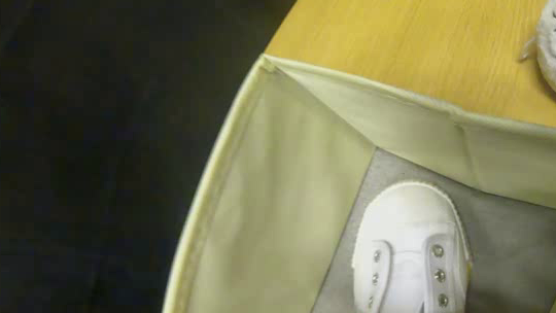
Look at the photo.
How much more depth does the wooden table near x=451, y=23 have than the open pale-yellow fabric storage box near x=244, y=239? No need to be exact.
roughly 109 millimetres

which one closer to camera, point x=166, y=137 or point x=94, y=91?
point x=94, y=91

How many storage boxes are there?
There is one storage box.

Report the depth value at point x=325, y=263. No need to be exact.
roughly 285 millimetres

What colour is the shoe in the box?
White.

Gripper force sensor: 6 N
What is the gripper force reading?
The gripper force reading is 6 N.

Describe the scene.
An open, pale fabric box with a grey bottom holds a white shoe with metal eyelets. Behind it is a light wooden surface with part of another white object at the edge of the view. The area on the left is very dark.

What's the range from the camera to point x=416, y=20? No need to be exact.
roughly 332 millimetres

